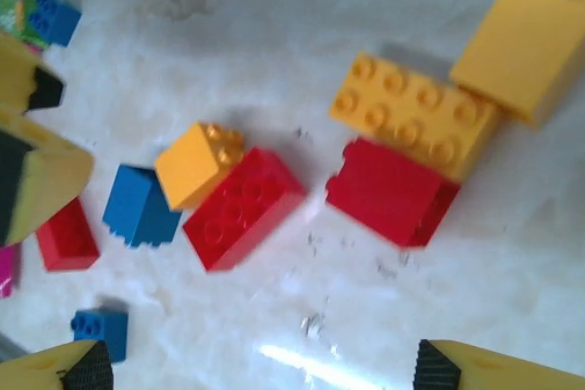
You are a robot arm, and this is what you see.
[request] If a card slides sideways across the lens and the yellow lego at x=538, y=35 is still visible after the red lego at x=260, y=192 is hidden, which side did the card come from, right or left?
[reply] left
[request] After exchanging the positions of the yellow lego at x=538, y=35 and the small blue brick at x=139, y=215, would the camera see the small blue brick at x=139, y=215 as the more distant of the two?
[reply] no
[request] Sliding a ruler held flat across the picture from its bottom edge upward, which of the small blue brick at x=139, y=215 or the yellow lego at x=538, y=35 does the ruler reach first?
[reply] the small blue brick
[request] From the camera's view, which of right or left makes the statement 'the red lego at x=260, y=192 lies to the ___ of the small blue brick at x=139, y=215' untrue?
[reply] left
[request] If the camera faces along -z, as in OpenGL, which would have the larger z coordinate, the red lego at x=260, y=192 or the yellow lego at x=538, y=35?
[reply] the yellow lego
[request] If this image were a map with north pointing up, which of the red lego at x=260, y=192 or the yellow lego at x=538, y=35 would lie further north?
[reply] the yellow lego
